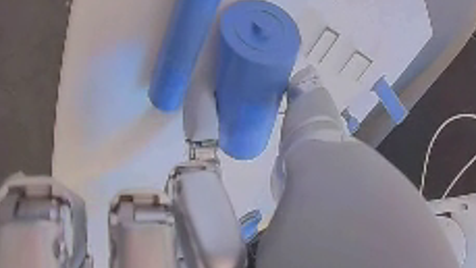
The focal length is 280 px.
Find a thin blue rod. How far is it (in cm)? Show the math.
Pixel: (188, 28)
Endpoints: (168, 26), (206, 39)
Size in the image = sqrt((206 - 168)^2 + (39 - 26)^2) = 40 px
Actual size: about 1.3 cm
Depth = focal length * actual size / size in the image = 280 * 1.3 / 40 = 9.1 cm
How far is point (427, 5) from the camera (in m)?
0.235
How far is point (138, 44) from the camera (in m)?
0.094
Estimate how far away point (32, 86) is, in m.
0.080
